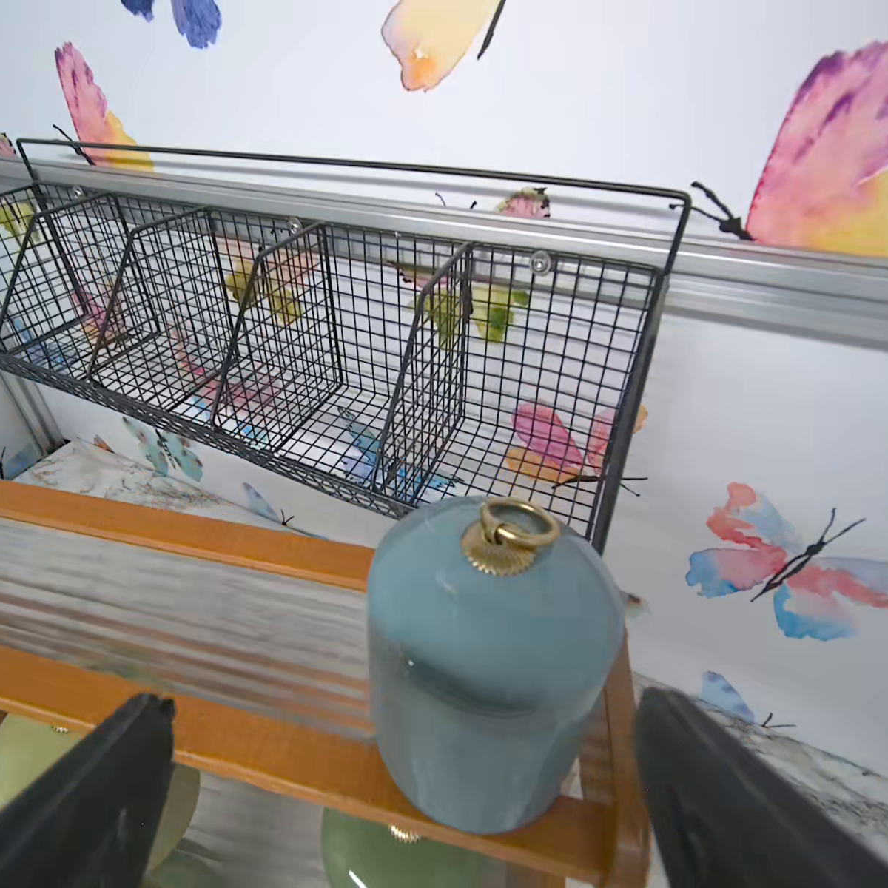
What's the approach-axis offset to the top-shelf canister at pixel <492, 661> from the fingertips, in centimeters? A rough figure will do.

roughly 3 centimeters

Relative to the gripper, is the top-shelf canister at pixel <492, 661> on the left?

no

